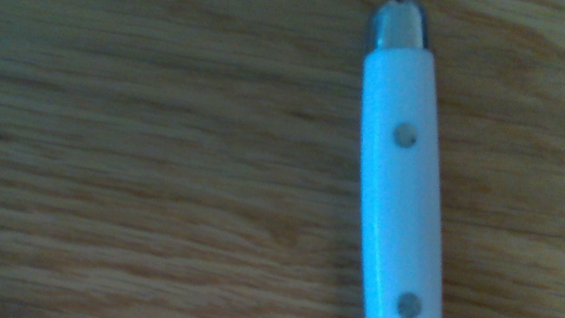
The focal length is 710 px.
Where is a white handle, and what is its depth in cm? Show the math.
Pixel: (402, 230)
Edges: (362, 241), (441, 240)
Size in pixels = sqrt((441 - 362)**2 + (241 - 240)**2) = 79 px
True size ~ 1.5 cm
Depth = focal length * true size / size in pixels = 710 * 1.5 / 79 = 13.5 cm
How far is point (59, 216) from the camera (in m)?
0.159
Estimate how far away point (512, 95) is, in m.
0.162
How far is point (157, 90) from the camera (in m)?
0.164
